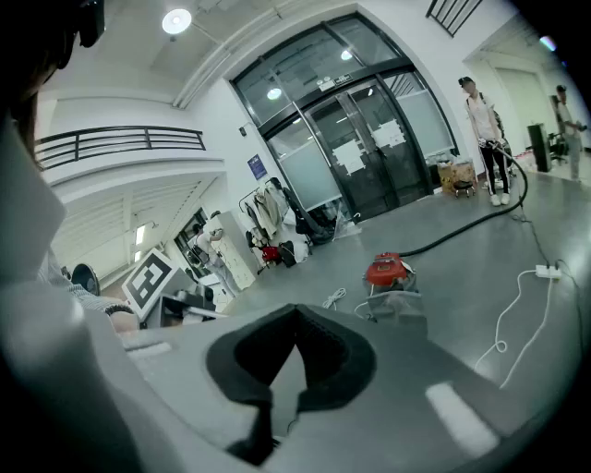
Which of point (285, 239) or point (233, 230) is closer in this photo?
point (285, 239)

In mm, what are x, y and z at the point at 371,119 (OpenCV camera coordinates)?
(1375, -2119, 1930)

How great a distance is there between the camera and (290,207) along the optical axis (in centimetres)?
246.0

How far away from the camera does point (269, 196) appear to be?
2.270 metres

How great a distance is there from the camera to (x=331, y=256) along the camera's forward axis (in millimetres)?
2058

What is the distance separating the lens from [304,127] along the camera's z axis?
237.0cm

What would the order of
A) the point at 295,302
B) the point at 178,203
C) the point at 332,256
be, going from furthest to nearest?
1. the point at 178,203
2. the point at 332,256
3. the point at 295,302

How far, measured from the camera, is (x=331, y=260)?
6.455ft

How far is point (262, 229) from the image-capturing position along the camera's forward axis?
8.546ft

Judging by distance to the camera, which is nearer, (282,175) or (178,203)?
(282,175)

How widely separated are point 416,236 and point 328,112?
257.8 centimetres

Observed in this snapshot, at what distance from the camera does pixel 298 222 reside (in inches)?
95.52

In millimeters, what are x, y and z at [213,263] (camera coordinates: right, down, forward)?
(-1612, 554, 2460)

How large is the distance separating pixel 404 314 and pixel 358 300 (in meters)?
0.613

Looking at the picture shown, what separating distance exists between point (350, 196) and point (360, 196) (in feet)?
0.654

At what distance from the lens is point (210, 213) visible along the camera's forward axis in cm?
336.3

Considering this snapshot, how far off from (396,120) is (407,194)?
1.423m
